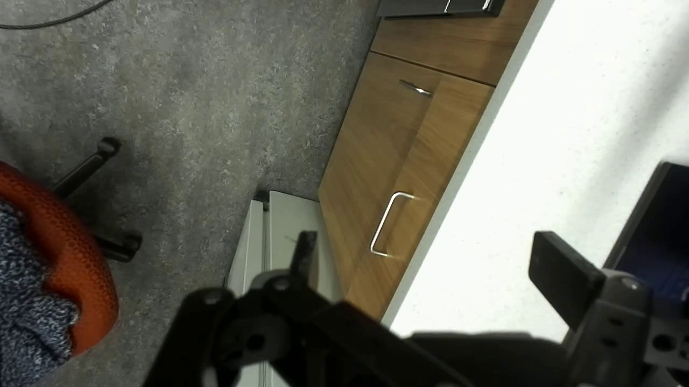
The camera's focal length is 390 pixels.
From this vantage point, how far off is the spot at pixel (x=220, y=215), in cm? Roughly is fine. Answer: 135 cm
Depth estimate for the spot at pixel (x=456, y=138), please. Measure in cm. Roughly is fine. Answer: 49 cm
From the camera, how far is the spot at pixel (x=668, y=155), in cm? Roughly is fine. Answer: 45 cm
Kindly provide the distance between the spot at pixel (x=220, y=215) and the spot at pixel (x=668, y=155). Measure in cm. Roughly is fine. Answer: 121 cm
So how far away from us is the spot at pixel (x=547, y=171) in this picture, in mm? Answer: 452 mm
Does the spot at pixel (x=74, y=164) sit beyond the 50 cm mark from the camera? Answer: Yes
